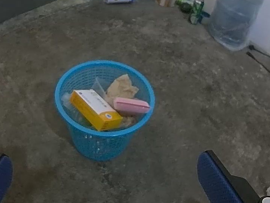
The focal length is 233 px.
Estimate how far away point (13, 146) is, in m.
0.68
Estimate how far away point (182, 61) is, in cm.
102.4
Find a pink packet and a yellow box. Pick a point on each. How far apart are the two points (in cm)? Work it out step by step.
Pink packet: at (131, 105), depth ≈ 53.6 cm
Yellow box: at (96, 110), depth ≈ 50.6 cm
Difference in the image plane ≈ 8.2 cm
Depth difference = 53.6 - 50.6 = 3.0 cm
Total distance = √(difference in the image plane² + depth difference²) = √(8.2² + 3.0²) = 8.7 cm
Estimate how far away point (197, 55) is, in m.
1.07
